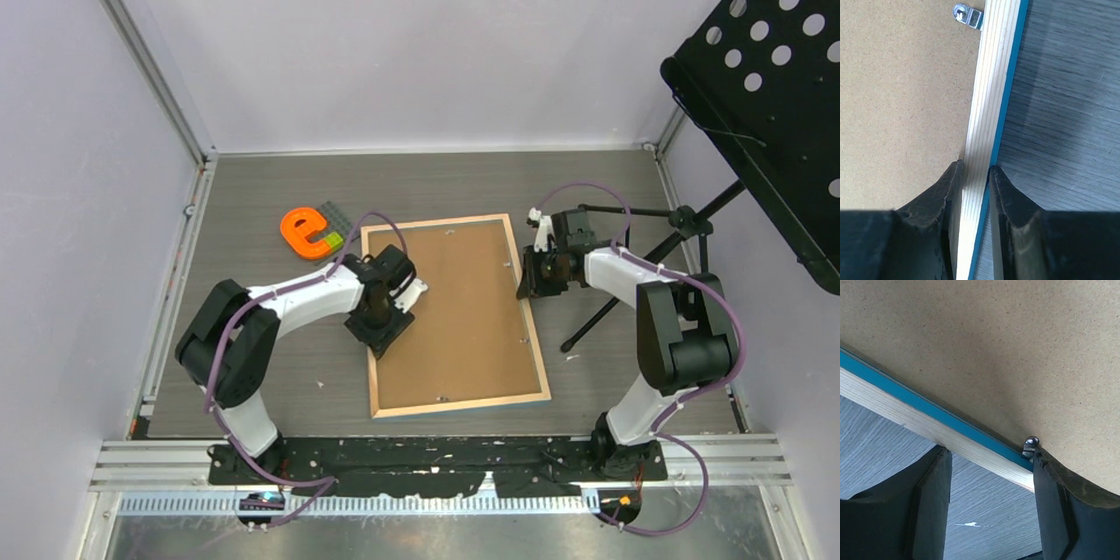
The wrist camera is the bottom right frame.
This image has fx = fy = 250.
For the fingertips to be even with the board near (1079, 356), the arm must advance 1 centimetre.
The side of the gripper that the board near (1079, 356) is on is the right.
